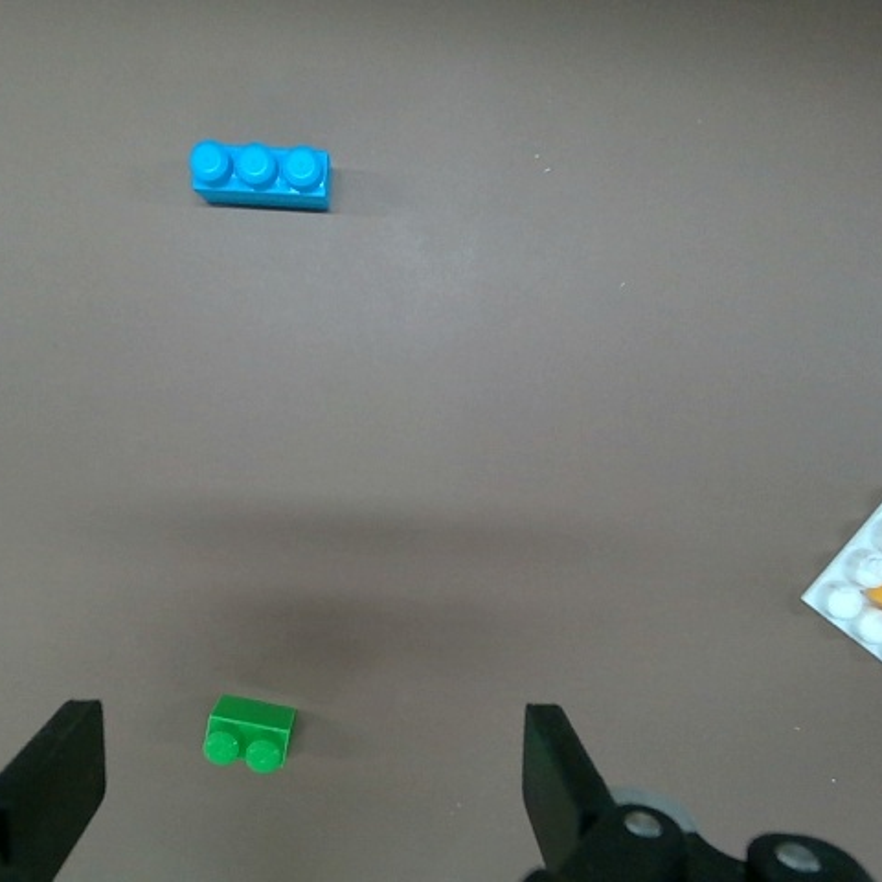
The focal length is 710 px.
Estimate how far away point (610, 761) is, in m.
0.571
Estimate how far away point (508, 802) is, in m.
0.578
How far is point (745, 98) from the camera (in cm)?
51.2
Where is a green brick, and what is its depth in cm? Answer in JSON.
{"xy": [248, 730], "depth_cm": 53.9}
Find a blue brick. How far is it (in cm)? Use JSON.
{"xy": [256, 175], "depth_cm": 48.6}
